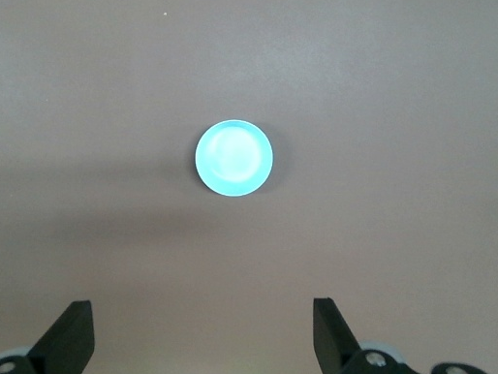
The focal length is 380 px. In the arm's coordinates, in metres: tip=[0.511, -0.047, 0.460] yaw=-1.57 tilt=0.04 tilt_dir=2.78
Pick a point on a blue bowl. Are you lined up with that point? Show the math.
Blue bowl: at (233, 152)
Spot straight below the gripper: (222, 163)
Offset right in the image ≈ 0.017 m
Offset up in the image ≈ 0.019 m
Image right, in the arm's axes = (cos(yaw), sin(yaw)) = (cos(-1.57), sin(-1.57)) = (0.001, -1.000)
Image up, in the arm's axes = (-sin(yaw), cos(yaw)) = (1.000, 0.001)
Move = offset right × image right + offset up × image up = 0.017 × (0.001, -1.000) + 0.019 × (1.000, 0.001) = (0.019, -0.017) m
New position = tip + move = (0.511, -0.047) + (0.019, -0.017) = (0.530, -0.064) m
Length of the move = √(0.019² + (-0.017)²) = 0.025 m
Lined up (within 0.02 m)? 0.025 ≥ 0.02, so no
